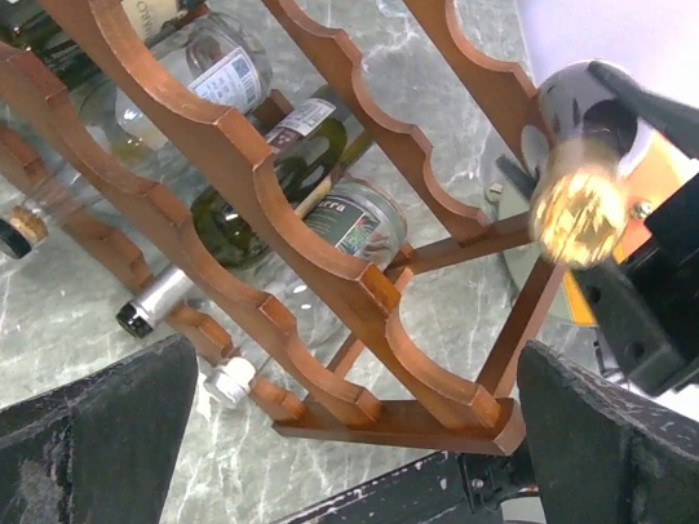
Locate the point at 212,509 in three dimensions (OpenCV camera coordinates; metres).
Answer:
(-0.114, 0.206, 0.463)

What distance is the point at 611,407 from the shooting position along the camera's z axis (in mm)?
92

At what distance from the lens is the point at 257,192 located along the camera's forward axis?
262 millimetres

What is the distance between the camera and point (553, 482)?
0.375ft

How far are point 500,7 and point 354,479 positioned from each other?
72.0cm

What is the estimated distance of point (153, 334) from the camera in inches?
18.24

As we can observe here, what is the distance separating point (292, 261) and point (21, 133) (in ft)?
0.927

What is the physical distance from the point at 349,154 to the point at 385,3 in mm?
294

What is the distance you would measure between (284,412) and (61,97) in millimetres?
294

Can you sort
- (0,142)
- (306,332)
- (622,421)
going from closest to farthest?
(622,421) → (0,142) → (306,332)

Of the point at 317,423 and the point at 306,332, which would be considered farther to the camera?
the point at 306,332

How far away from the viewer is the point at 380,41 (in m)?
0.689

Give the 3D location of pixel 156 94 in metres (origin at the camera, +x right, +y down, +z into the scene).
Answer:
(-0.084, -0.073, 0.252)

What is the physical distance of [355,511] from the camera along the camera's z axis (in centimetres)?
53.6

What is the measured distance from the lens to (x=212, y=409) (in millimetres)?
481

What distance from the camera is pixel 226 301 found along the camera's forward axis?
1.201 ft

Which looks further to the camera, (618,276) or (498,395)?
(498,395)

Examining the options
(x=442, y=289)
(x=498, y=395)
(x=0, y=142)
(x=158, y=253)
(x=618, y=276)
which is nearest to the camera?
(x=618, y=276)

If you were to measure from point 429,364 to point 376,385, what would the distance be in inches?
11.12

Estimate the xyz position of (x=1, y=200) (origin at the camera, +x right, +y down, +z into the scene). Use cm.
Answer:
(-25.7, -4.5, 42.6)

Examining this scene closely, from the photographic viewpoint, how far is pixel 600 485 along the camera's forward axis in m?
0.089

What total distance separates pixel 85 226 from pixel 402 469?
0.383 meters

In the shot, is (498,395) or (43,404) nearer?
(43,404)
